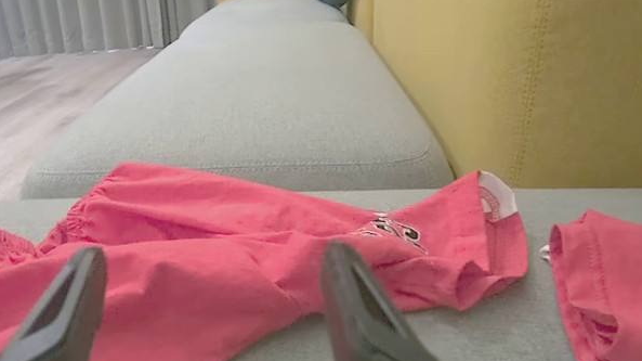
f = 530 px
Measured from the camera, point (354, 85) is 0.873 m away.
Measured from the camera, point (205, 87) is 0.838 m away.
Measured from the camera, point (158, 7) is 3.593 m away.
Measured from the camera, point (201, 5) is 3.656 m away.
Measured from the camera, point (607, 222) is 0.312 m away.
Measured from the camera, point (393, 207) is 0.433 m away.
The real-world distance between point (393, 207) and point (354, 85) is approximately 0.472 m.
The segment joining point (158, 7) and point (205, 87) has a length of 3.086 m.
